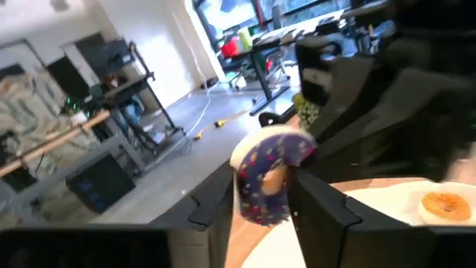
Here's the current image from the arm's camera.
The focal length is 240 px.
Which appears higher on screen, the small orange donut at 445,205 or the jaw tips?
The jaw tips.
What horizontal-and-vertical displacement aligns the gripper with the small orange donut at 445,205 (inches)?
8.7 inches right; 4.3 inches down.
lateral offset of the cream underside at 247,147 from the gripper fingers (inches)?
0.3 inches left.
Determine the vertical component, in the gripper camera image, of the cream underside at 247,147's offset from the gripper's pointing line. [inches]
0.6 inches up.
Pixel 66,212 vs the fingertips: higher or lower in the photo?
Lower.
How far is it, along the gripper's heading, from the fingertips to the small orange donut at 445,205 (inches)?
5.2 inches.
